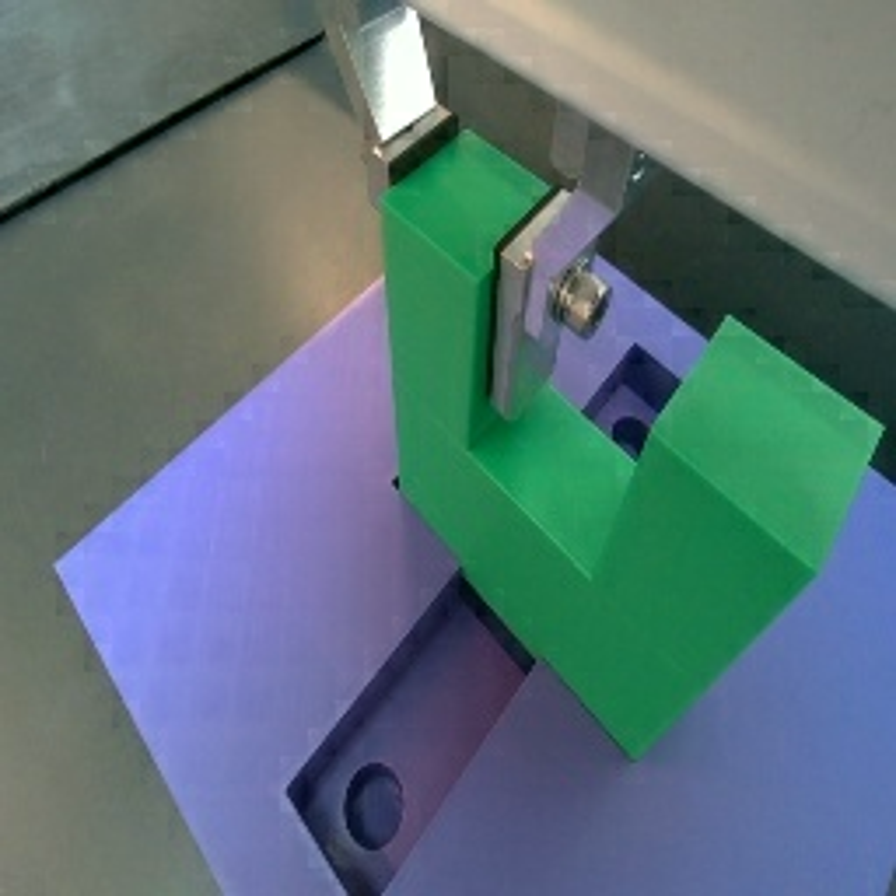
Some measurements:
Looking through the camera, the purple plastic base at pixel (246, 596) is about 0.18 metres away.
